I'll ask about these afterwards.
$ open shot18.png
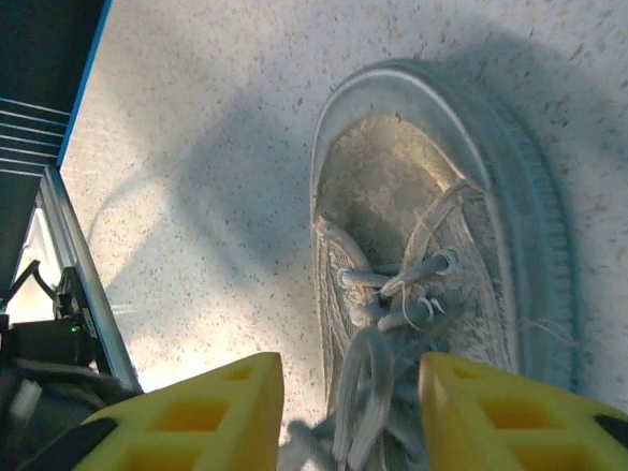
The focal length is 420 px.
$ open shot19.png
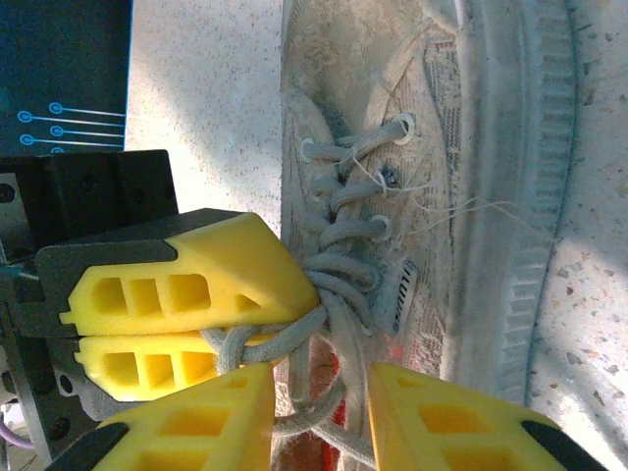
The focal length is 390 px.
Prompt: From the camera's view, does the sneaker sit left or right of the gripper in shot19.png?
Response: Right.

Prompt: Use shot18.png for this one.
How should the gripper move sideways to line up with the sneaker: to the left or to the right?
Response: Right.

